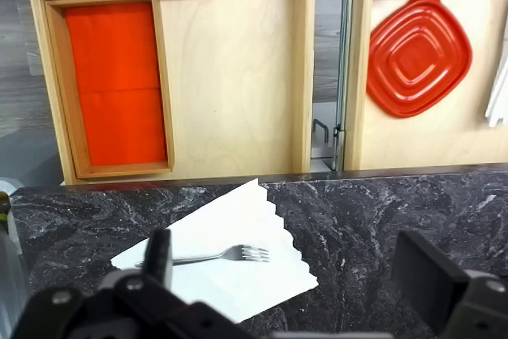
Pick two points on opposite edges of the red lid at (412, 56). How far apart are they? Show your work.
True size ~ 15.8 cm
Opposite edges: (384, 20), (444, 96)
Size in pixels = sqrt((444 - 384)**2 + (96 - 20)**2) = 97 px
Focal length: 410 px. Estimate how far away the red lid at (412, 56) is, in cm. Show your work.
Depth = focal length * true size / size in pixels = 410 * 15.8 / 97 = 66.8 cm
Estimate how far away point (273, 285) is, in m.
0.623
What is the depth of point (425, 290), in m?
0.138
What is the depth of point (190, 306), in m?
0.098
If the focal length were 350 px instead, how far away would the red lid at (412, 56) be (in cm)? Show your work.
Depth = focal length * true size / size in pixels = 350 * 15.8 / 97 = 57.0 cm
